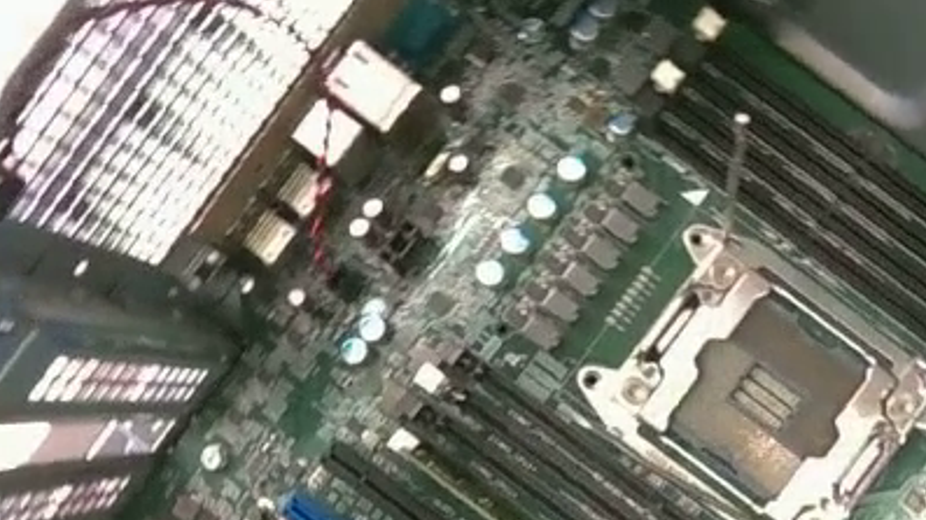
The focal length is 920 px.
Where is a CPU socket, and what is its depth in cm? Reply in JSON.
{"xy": [759, 392], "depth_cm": 29.1}
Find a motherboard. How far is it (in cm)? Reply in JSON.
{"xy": [651, 374], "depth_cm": 29.1}
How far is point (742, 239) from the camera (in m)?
0.290
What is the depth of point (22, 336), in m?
0.188
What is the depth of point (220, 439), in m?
0.297
